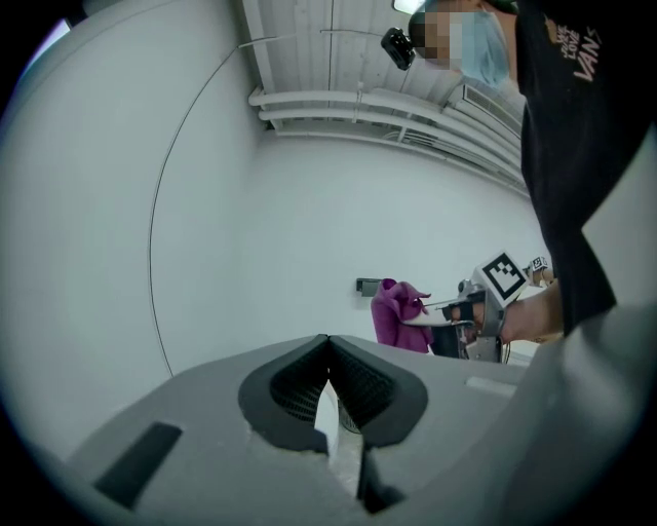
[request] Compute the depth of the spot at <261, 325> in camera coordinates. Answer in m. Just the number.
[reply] 1.12
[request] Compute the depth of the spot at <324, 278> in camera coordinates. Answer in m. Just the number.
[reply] 1.19
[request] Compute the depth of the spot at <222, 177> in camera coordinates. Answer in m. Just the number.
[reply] 0.92
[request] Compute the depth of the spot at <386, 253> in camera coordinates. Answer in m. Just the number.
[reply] 1.23
